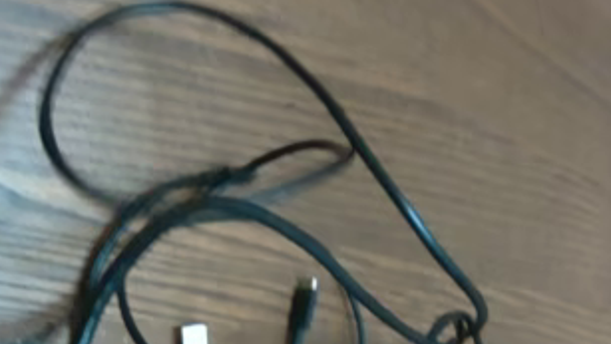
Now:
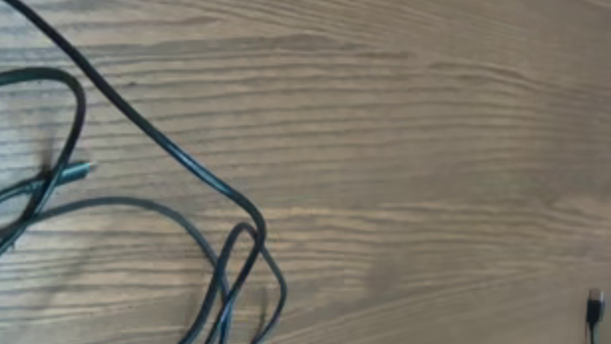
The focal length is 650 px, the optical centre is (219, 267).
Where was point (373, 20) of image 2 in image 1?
[488, 103]
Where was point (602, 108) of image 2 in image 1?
out of view
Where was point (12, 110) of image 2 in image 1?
[188, 101]
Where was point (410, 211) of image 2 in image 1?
[511, 295]
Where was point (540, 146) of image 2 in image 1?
out of view
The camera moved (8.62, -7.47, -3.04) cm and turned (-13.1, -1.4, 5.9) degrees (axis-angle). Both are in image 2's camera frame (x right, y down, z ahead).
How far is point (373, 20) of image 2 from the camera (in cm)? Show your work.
Match in image 1: (488, 103)
Lens distortion: small
With the camera's turn undone = (488, 103) rotated by (13.1, 1.4, -5.9) degrees = (505, -103)
Disparity in x = 505 − 373 = 132 px
Pixels from centre = 505 − 219 = 286 px
Depth = (focal length × move right − pixels from centre × move ahead) ÷ disparity = (650 × 8.62 − 286 × (-3.04)) ÷ 132 = (5603 − (-869.44)) ÷ 132 = 6472.44 ÷ 132 = 49.0 cm
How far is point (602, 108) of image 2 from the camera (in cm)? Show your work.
Match in image 1: out of view, so can't triangulate
Depth by eye ≈ 71.7 cm
